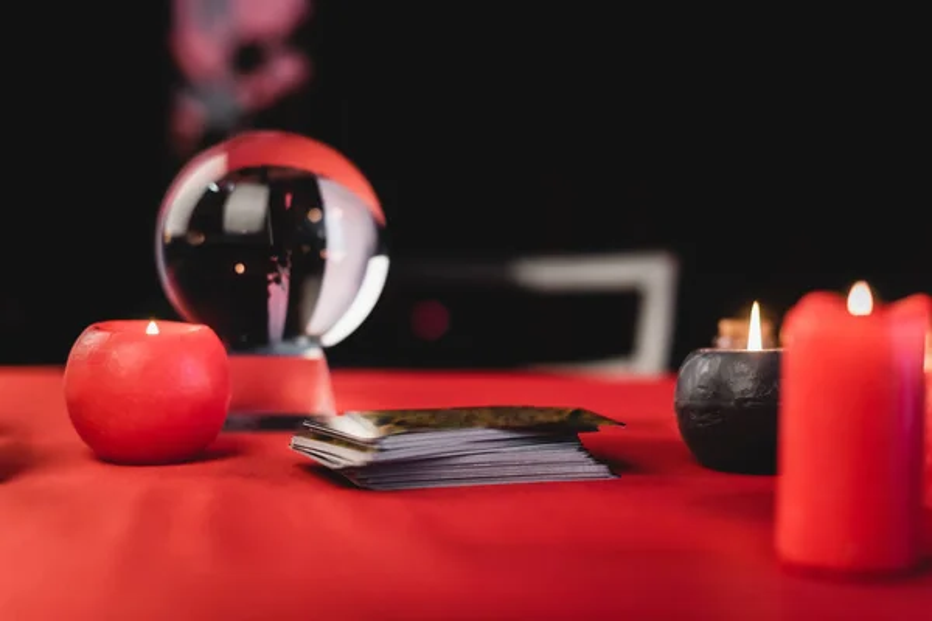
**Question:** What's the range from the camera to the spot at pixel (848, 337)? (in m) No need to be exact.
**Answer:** 0.48m

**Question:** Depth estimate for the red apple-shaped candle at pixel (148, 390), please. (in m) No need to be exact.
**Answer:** 0.65m

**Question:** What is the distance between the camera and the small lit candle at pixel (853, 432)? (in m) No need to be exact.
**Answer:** 0.48m

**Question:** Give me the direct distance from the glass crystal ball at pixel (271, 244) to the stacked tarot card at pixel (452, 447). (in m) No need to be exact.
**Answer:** 0.21m

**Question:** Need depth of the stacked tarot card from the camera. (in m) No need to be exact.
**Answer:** 0.61m

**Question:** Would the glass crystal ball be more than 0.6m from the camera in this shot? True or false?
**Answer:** True

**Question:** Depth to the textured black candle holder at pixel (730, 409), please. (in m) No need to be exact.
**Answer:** 0.62m

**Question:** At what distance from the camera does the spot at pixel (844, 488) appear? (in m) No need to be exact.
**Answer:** 0.48m

